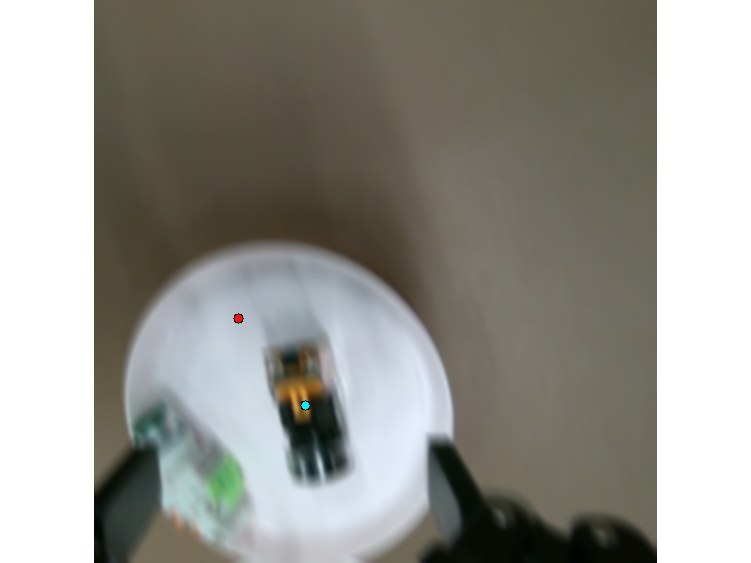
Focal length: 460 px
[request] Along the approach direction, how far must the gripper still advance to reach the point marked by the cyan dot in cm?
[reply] About 6.2 centimeters
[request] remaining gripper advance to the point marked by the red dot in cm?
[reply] About 10.2 centimeters
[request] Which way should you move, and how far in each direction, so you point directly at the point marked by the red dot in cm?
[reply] Left: 3.7 centimeters / up: 2.8 centimeters
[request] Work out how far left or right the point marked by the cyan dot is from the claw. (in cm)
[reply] Right: 0.3 centimeters
